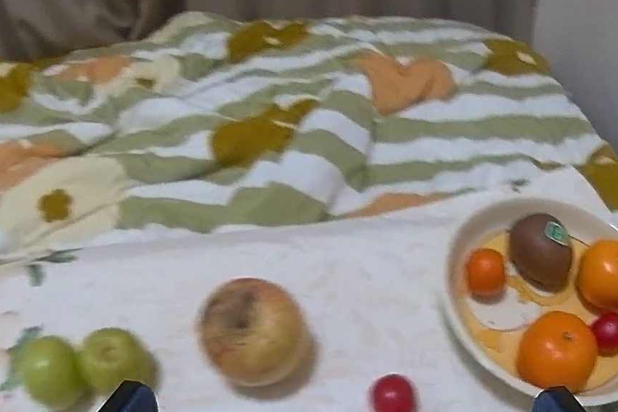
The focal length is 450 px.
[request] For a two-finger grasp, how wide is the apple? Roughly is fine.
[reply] 7 cm
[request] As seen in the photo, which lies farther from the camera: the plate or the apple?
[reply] the plate
